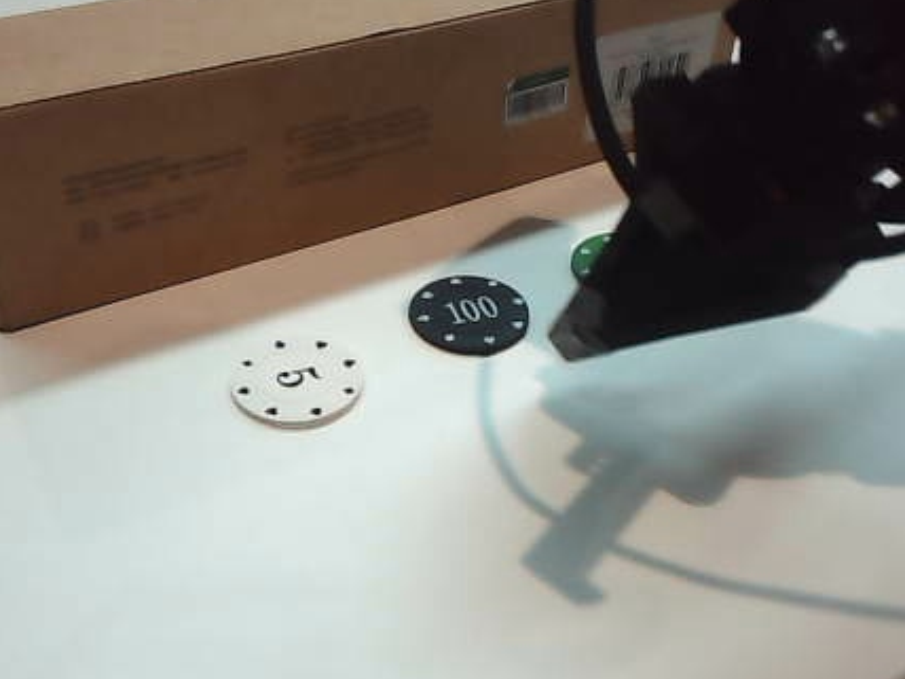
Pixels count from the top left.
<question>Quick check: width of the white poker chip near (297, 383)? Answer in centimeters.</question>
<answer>Around 4 cm</answer>
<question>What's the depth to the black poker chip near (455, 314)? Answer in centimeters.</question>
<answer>Around 30 cm</answer>
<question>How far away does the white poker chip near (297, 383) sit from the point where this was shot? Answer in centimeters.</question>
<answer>Around 28 cm</answer>
